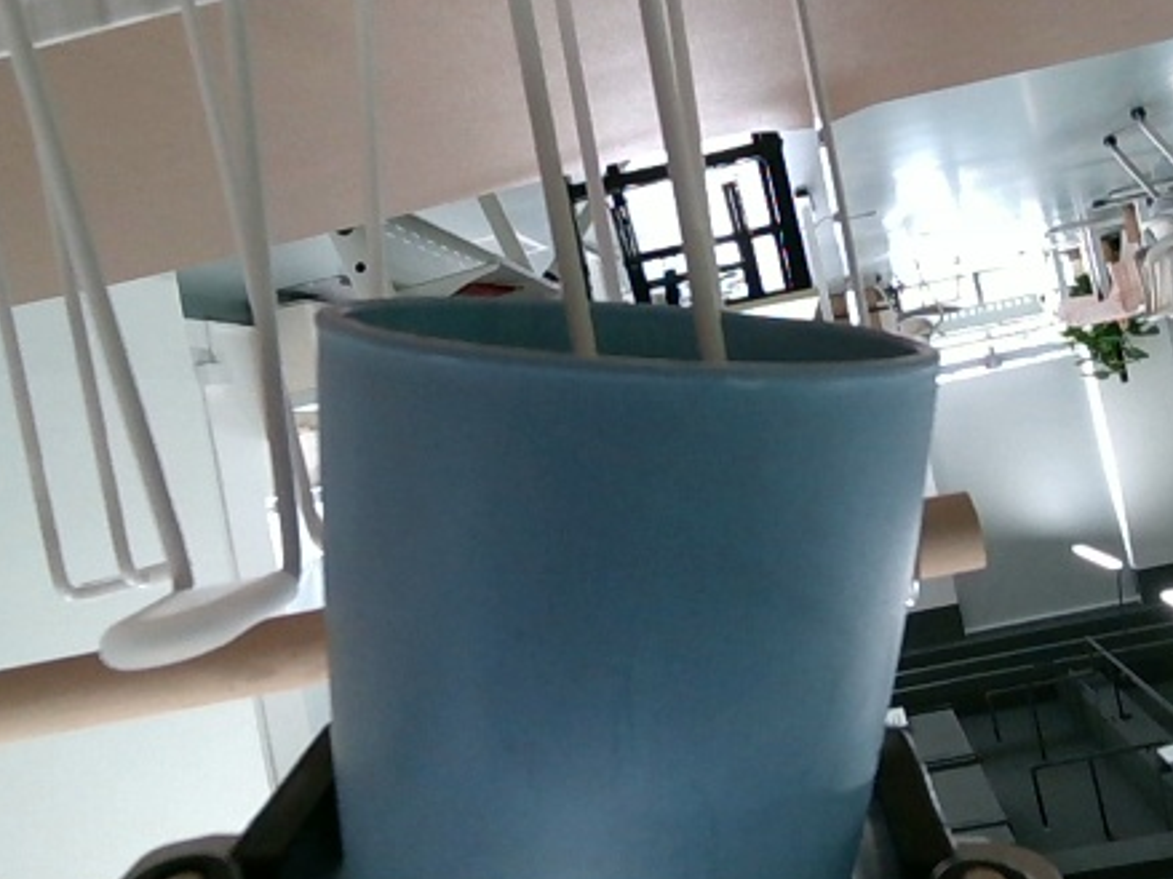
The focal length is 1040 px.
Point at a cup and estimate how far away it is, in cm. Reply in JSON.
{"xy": [621, 653], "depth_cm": 10.3}
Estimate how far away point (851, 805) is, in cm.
12.2
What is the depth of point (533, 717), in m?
0.105
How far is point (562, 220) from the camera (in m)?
0.147
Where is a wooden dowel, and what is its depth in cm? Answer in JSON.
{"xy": [60, 693], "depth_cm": 19.0}
